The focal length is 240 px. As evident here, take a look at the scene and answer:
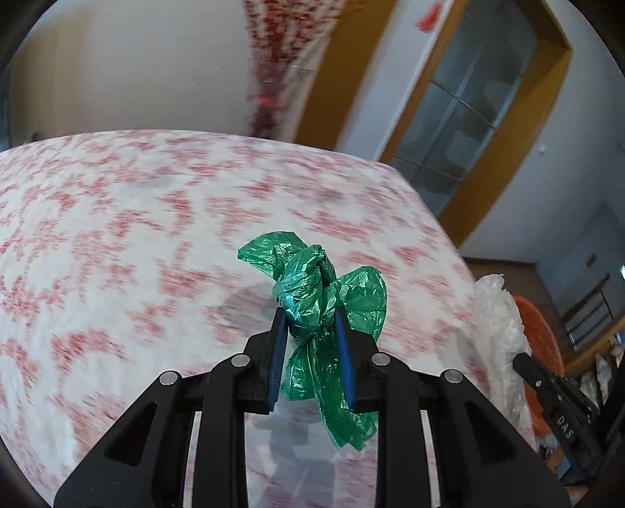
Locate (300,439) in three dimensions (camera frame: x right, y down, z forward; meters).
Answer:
(-0.007, 0.115, 0.118)

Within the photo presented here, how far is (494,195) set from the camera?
121.8 cm

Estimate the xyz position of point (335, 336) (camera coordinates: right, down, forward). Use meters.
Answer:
(0.011, 0.039, 0.109)

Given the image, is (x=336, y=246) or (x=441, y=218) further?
(x=441, y=218)

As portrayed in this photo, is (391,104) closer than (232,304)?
No

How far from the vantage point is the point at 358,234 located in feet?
0.906

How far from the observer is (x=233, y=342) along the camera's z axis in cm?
14.9

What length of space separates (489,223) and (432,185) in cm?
57.9

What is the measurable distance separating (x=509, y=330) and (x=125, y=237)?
35.3 centimetres

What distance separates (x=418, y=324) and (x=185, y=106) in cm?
86.3

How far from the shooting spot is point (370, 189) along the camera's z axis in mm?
372

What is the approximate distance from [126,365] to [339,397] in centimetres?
13.2

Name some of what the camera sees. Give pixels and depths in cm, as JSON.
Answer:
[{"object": "floral tablecloth", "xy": [117, 242], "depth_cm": 16.2}, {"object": "knotted green plastic bag", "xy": [324, 296], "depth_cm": 12.3}]

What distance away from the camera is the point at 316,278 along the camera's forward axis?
4.83 inches

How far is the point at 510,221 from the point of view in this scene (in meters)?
1.521

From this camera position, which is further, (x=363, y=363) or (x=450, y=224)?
(x=450, y=224)

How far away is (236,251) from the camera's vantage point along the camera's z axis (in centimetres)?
20.3

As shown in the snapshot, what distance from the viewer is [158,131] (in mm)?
313
